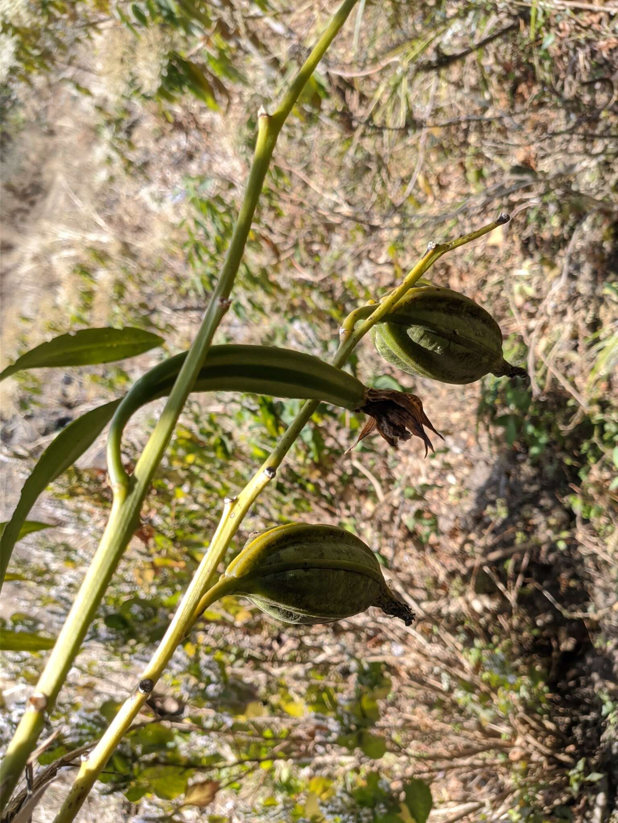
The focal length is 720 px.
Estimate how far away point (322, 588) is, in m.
0.188
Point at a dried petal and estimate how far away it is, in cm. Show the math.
Position in the image: (396, 417)
Edge pixels: (363, 406), (443, 438)
Size in pixels = sqrt((443 - 363)^2 + (438 - 406)^2) = 86 px
True size: about 2.4 cm
Distance from the camera = focal length * true size / size in pixels = 720 * 2.4 / 86 = 20.1 cm
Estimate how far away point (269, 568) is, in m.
0.181
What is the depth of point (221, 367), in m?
0.172
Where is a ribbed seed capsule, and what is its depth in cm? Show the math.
Position in the image: (312, 574)
Edge pixels: (232, 561), (412, 612)
Size in pixels = sqrt((412 - 232)^2 + (612 - 561)^2) = 187 px
True size: about 4.9 cm
Distance from the camera = focal length * true size / size in pixels = 720 * 4.9 / 187 = 18.9 cm
